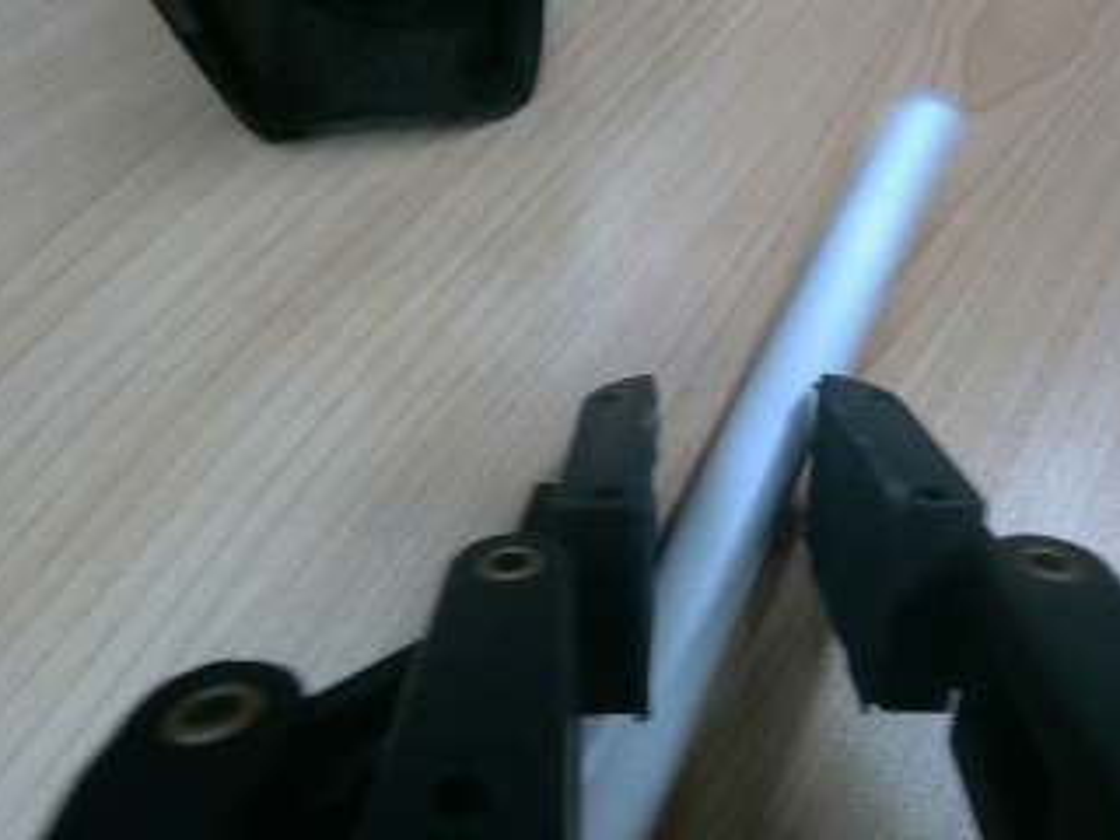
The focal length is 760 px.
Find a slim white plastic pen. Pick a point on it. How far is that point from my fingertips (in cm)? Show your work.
Where the fingertips would meet: at (729, 471), depth ≈ 11.4 cm
Slim white plastic pen: at (810, 351), depth ≈ 10.2 cm
Ahead = object depth - fingertip depth = 10.2 - 11.4 = -1.2 cm
Right of the fingertips ≈ 1.0 cm
Down from the fingertips ≈ -1.7 cm
Distance = sqrt(ahead^2 + right^2 + down^2) = sqrt((-1.2)^2 + 1.0^2 + (-1.7)^2) = 2.3 cm
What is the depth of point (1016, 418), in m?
0.119
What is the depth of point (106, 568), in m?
0.107
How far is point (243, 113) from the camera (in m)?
0.137
